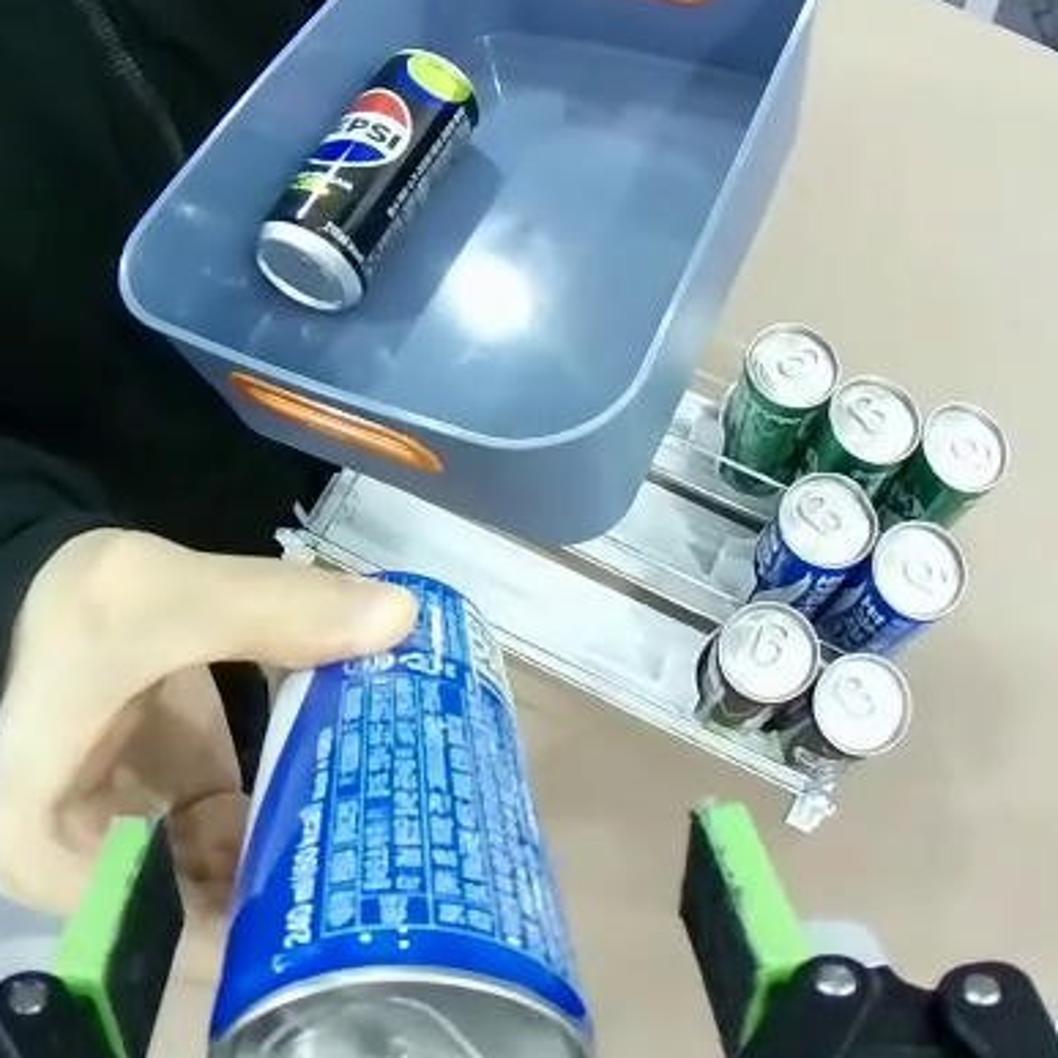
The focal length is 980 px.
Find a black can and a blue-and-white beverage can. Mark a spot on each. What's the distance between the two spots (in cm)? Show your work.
Black can: pixel (367, 179), depth ≈ 38.0 cm
Blue-and-white beverage can: pixel (389, 884), depth ≈ 11.6 cm
Difference across the image ≈ 18.5 cm
Depth difference = 38.0 − 11.6 = 26.4 cm
Total distance = √(difference across the image² + depth difference²) = √(18.5² + 26.4²) = 32.2 cm
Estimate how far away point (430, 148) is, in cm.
39.8
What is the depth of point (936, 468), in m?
0.47
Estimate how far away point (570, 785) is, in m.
0.58
